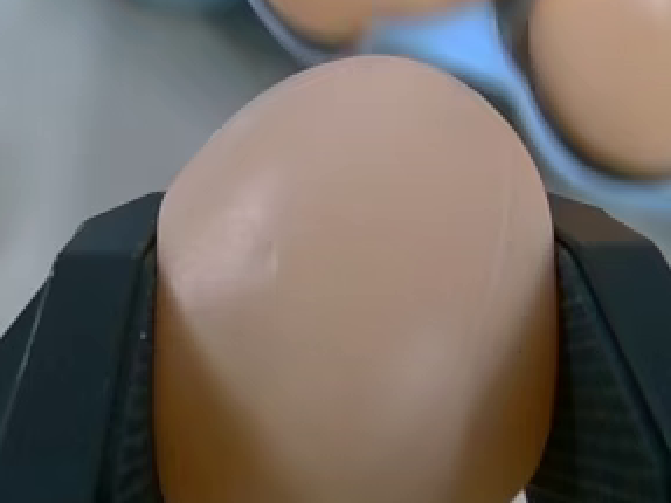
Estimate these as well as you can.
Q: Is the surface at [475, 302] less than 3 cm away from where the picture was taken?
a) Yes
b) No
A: b
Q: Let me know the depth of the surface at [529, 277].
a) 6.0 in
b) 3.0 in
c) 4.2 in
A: b
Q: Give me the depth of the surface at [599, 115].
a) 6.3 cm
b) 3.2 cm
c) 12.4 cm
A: c
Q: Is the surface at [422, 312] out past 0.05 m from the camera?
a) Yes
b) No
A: a
